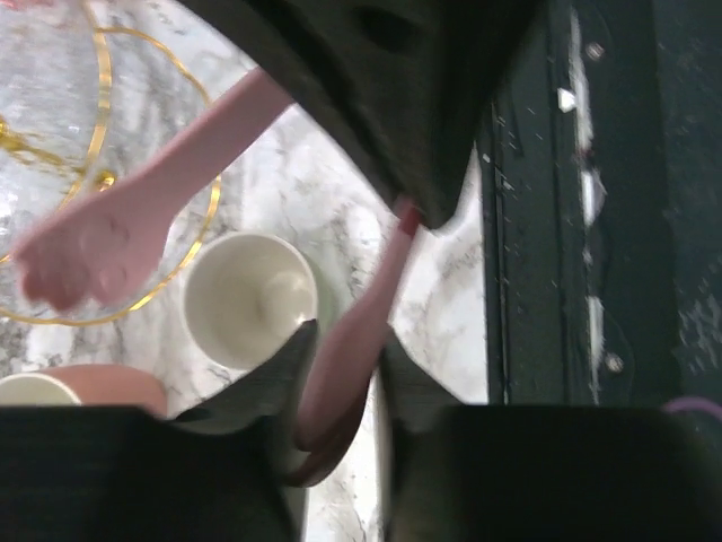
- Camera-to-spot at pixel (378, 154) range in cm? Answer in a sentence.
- From the viewpoint of this photo, the spot at pixel (378, 154) is 10 centimeters away.
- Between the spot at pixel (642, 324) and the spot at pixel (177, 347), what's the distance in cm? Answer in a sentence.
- As the crow flies, the spot at pixel (642, 324) to the spot at pixel (177, 347) is 36 centimeters.
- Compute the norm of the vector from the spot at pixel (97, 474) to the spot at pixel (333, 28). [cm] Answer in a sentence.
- The distance of the spot at pixel (97, 474) from the spot at pixel (333, 28) is about 5 centimeters.
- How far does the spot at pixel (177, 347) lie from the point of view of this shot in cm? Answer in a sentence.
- The camera sees the spot at pixel (177, 347) at a depth of 36 centimeters.
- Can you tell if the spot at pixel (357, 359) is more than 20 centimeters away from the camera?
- No.
